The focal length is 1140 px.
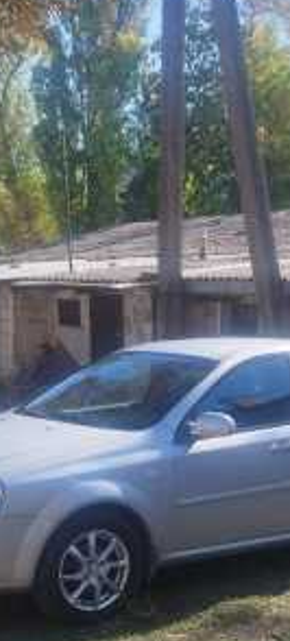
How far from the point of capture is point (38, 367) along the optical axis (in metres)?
19.3

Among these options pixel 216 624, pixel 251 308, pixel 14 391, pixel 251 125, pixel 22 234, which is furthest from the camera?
pixel 22 234

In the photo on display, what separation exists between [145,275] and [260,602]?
36.7 ft

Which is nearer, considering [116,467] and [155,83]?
[116,467]

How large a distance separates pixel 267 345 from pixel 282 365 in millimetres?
179

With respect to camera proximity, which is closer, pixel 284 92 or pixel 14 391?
pixel 14 391

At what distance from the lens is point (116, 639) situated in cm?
558

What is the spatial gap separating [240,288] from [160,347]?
796cm

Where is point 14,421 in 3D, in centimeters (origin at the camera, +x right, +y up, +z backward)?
(-76, -59, -665)

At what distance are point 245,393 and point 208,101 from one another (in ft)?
117

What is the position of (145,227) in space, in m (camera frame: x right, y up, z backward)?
(0.00, 2.25, -28.21)

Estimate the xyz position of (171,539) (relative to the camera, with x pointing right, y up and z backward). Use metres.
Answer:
(0.14, -1.18, -6.08)

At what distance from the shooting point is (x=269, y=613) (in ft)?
19.7

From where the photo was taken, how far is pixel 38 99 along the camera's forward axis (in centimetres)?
4301

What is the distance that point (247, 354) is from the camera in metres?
6.83

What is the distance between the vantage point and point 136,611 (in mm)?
6046

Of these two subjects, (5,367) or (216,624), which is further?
(5,367)

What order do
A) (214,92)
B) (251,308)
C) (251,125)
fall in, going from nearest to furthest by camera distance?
(251,125)
(251,308)
(214,92)

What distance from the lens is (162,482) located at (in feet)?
19.7

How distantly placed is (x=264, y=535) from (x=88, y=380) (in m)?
1.51

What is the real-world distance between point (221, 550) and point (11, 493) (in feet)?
4.57

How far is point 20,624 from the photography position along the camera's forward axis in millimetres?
5843

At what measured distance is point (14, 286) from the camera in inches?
773
